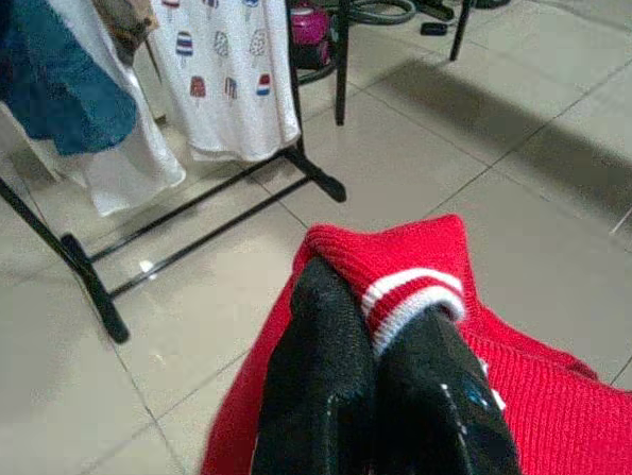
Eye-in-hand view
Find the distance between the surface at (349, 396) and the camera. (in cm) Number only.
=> 5.6
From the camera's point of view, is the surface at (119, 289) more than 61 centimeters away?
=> Yep.
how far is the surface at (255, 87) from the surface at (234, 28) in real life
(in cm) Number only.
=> 12.5
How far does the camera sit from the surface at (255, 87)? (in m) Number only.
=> 0.902
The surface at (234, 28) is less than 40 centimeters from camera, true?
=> Nope.
